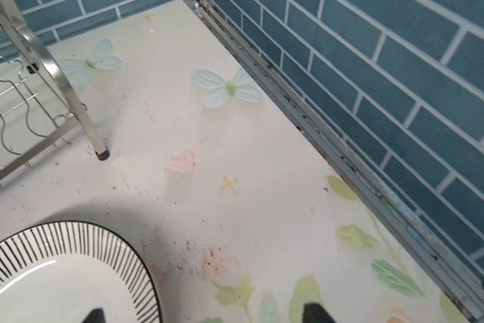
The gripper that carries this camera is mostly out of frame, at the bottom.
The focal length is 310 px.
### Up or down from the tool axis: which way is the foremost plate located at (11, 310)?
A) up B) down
B) down

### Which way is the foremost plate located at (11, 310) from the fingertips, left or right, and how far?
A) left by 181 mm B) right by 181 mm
A) left by 181 mm

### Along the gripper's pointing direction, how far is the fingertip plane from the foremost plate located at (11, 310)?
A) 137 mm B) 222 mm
A) 137 mm

